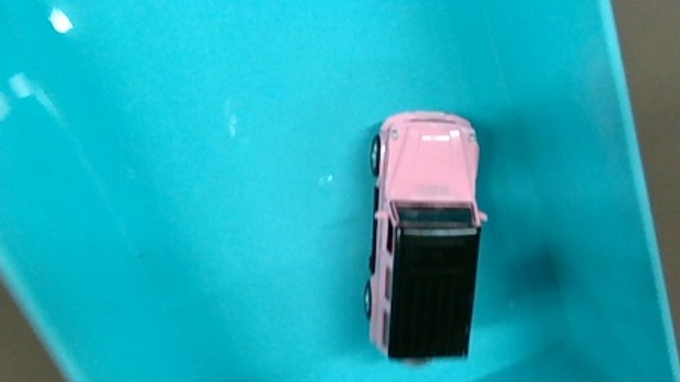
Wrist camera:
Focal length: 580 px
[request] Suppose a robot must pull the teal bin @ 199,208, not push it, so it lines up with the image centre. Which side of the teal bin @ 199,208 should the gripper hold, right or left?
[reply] right
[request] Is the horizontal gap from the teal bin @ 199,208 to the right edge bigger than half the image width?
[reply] yes
